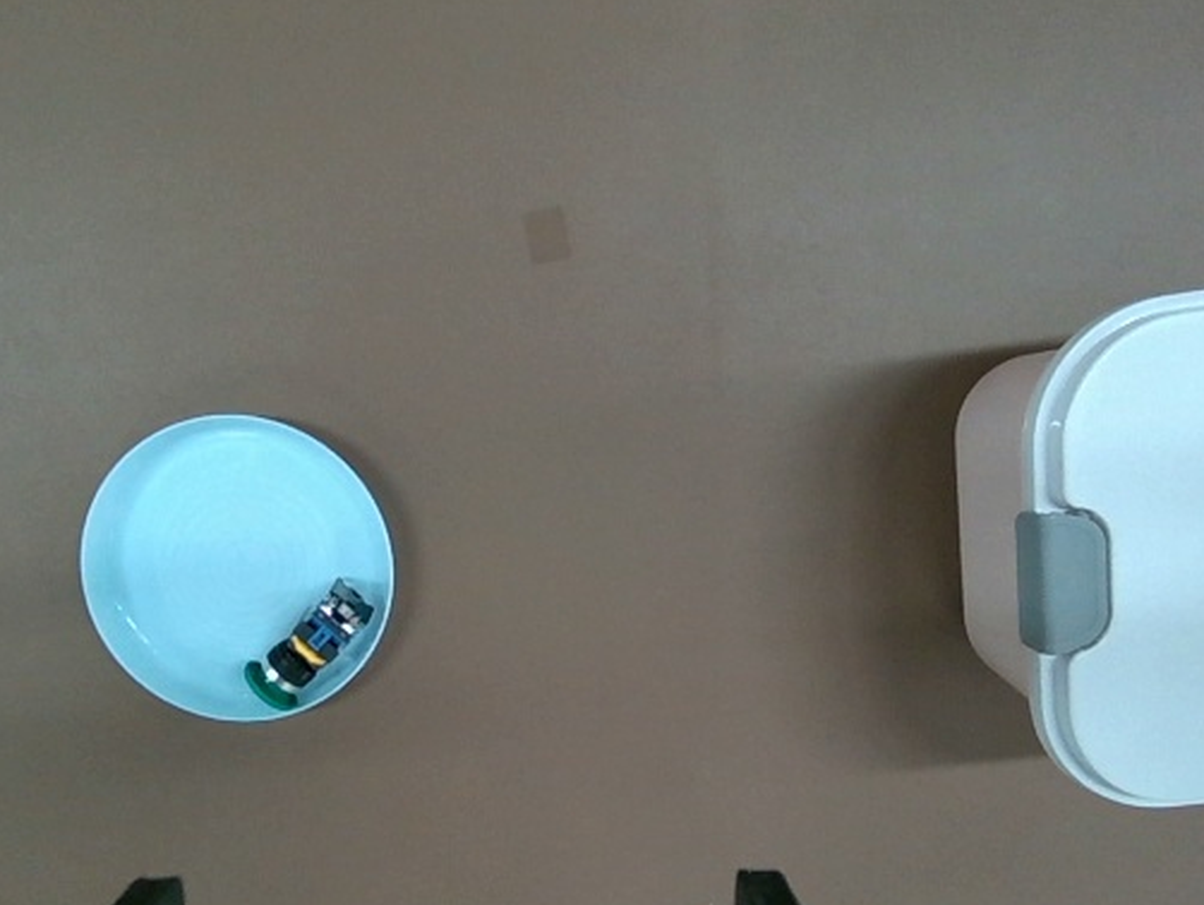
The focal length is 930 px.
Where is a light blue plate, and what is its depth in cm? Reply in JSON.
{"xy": [226, 522], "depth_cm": 55.8}
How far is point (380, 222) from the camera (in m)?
0.533
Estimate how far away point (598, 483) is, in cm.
55.8
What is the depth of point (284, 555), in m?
0.561
